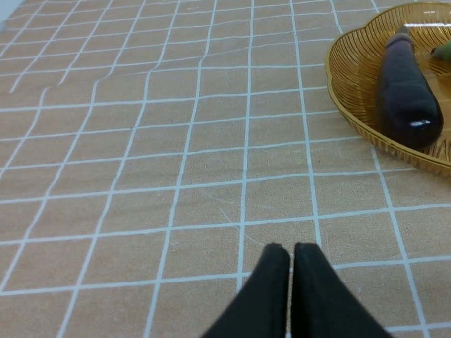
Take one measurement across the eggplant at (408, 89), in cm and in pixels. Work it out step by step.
True size ≈ 3.8 cm
Edge pixels: (374, 103), (427, 82)
Apparent size = √((427 - 374)² + (103 - 82)²) = 57 px
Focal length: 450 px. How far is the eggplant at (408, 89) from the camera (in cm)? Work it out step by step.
Depth = focal length · true size / apparent size = 450 · 3.8 / 57 = 30.0 cm
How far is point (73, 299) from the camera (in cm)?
25.3
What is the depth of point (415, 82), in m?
0.316
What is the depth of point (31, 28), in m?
0.531
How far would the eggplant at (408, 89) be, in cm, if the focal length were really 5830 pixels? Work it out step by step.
Depth = focal length · true size / apparent size = 5830 · 3.8 / 57 = 388.7 cm
